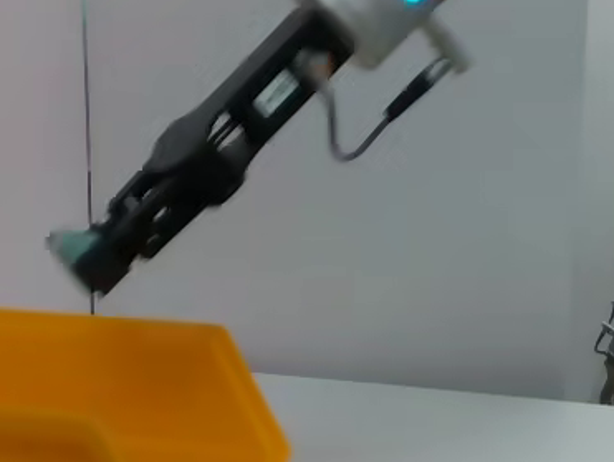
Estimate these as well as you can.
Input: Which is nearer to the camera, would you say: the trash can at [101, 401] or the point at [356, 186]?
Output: the trash can at [101, 401]
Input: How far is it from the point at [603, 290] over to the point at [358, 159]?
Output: 73.2in
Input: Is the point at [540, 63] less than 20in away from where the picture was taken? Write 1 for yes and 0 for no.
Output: 0
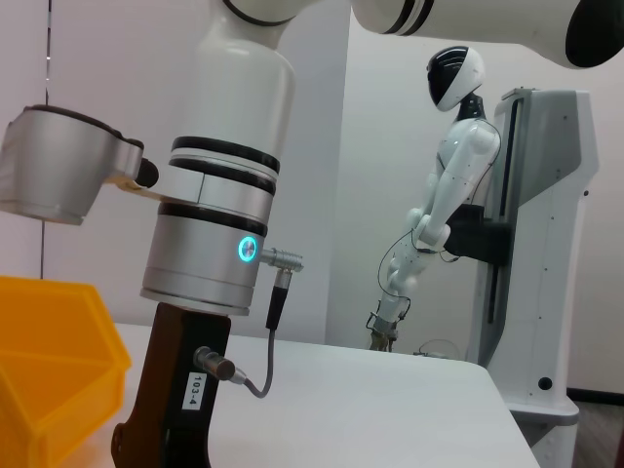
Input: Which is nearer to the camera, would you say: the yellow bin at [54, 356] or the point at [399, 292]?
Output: the yellow bin at [54, 356]
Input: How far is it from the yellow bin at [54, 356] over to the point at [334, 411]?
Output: 9.9in
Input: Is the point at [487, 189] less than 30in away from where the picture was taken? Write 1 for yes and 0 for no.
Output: 0
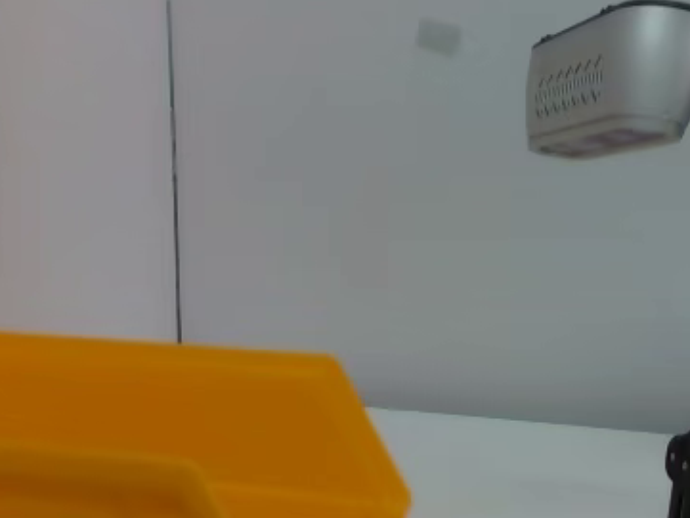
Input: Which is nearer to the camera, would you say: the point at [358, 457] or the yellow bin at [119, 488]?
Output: the yellow bin at [119, 488]
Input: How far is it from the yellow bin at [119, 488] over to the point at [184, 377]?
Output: 5.1in
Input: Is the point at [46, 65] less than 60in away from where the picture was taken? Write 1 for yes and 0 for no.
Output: 1
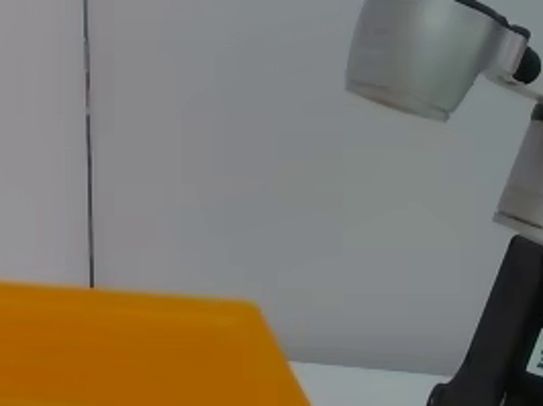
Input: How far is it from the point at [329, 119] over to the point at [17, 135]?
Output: 7.8in
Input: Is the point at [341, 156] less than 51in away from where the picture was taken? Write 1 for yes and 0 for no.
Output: 1
